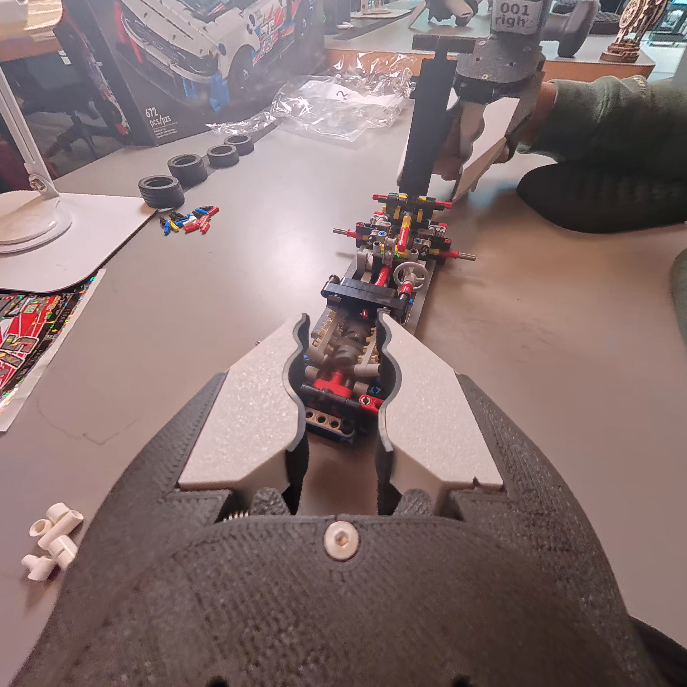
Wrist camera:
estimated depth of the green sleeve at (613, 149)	12in
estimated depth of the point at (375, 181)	15in
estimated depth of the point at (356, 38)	26in
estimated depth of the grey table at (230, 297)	10in
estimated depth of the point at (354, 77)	22in
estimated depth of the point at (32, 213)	13in
